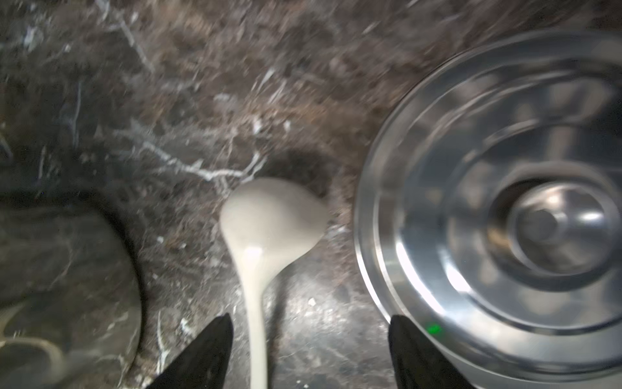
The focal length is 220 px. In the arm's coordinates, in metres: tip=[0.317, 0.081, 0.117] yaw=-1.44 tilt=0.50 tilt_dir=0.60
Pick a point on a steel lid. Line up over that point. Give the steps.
Steel lid: pixel (505, 202)
Going straight down, the gripper lands at: (337, 256)
Gap right in the image ≈ 0.121 m
Gap up in the image ≈ 0.049 m
Image right, in the arm's axes = (cos(yaw), sin(yaw)) = (cos(-1.44), sin(-1.44)) = (0.130, -0.991)
Image up, in the arm's axes = (-sin(yaw), cos(yaw)) = (0.991, 0.130)
Move = gap right · image right + gap up · image up = 0.121 · (0.130, -0.991) + 0.049 · (0.991, 0.130) = (0.064, -0.114) m
New position = tip + move = (0.317, 0.081) + (0.064, -0.114) = (0.381, -0.033) m
Length of the move = √(0.064² + (-0.114)²) = 0.131 m
Already lined up (within 0.02 m)? 0.131 ≥ 0.02, so no
